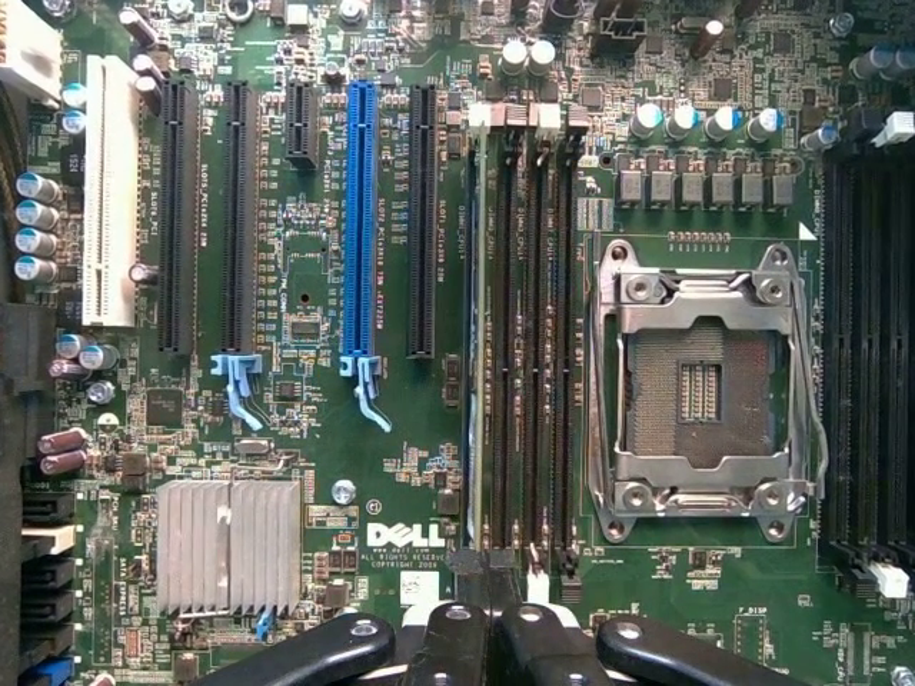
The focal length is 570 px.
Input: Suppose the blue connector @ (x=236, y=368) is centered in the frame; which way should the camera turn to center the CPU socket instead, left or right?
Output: right
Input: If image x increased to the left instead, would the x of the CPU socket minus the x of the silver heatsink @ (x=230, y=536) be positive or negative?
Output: negative
